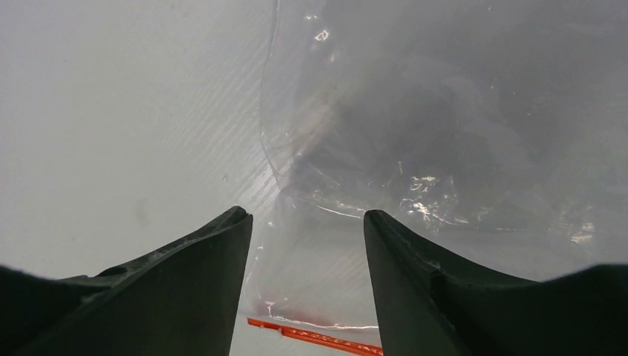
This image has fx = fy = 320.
Q: Would you say the spot at x=91, y=82 sits under 150 millimetres away from the camera?
A: no
Q: Tell me how far into the scene the spot at x=589, y=173 sits, measured from the camera. A rough figure will do. Don't use digits.
A: one hundred fifty-two millimetres
Q: Need depth of the spot at x=416, y=249 from the camera. A rough figure will do. Don't use digits.
A: ninety-four millimetres
Q: Measure how far the spot at x=572, y=18 and the spot at x=589, y=173 are from each other. A rough figure will do. Don't use digits.
A: seventy-two millimetres
Q: Which is more close to camera, the spot at x=49, y=194 or the spot at x=572, y=18?
A: the spot at x=572, y=18
Q: For the log: distance between the spot at x=416, y=249 and the spot at x=28, y=28? A rough figure will do. Don't use digits.
A: two hundred sixty-nine millimetres
